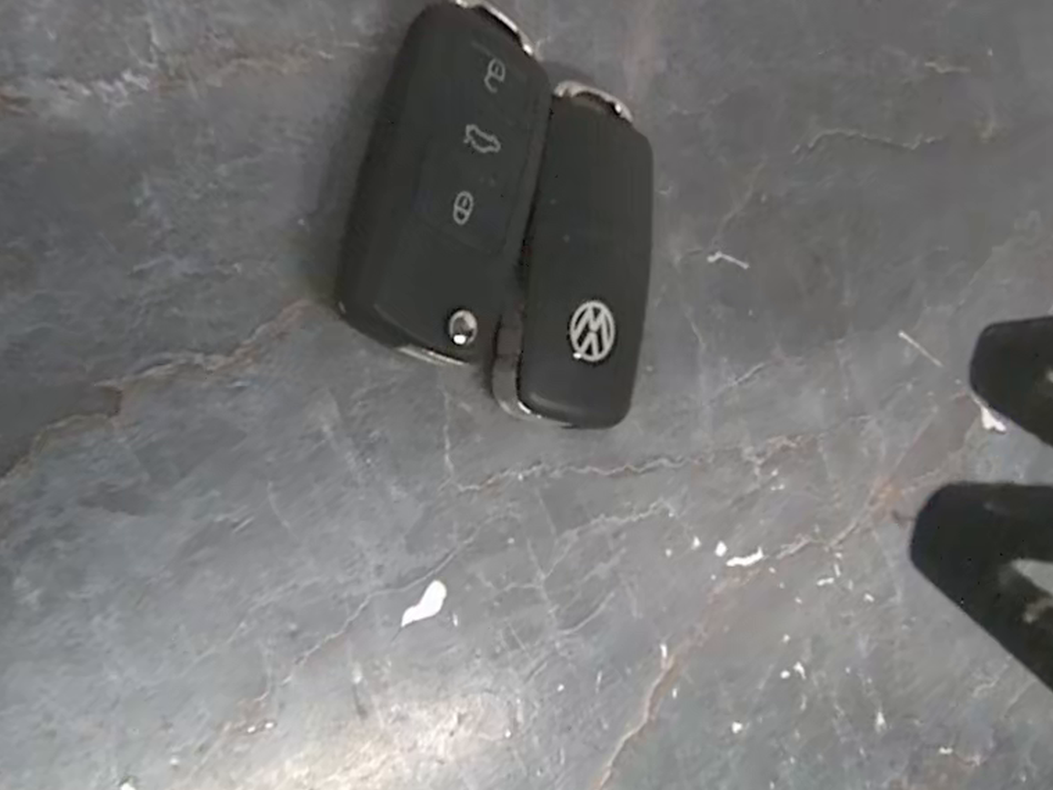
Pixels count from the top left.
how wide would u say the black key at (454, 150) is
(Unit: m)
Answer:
Approximately 0.034 meters.
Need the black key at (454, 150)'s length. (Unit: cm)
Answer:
That's around 6.8 centimeters.
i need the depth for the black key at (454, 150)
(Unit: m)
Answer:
Maybe 0.178 meters.
